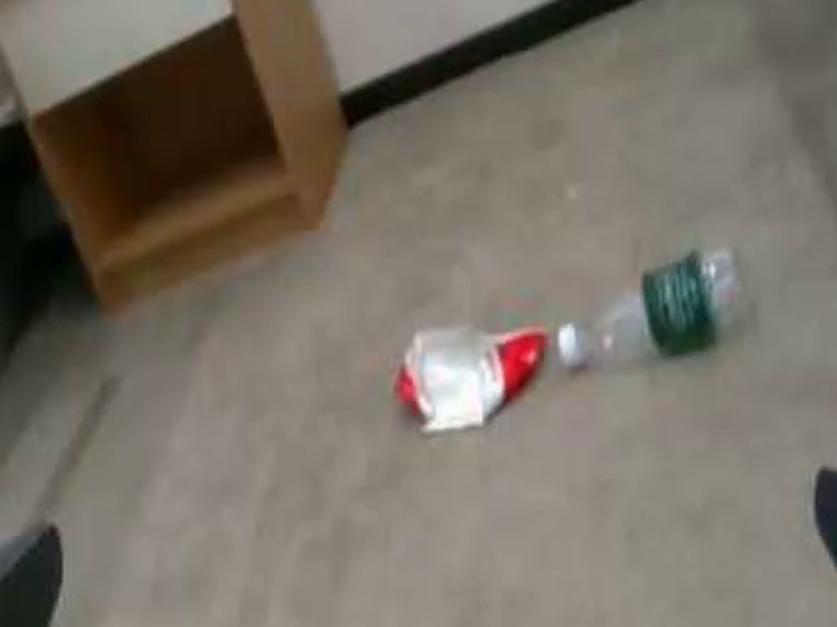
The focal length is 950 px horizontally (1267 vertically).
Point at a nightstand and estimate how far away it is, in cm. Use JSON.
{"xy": [157, 35], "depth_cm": 140.4}
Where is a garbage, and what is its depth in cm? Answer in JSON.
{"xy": [459, 373], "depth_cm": 98.7}
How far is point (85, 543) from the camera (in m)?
1.133
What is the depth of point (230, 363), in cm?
130.6
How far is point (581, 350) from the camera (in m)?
0.959
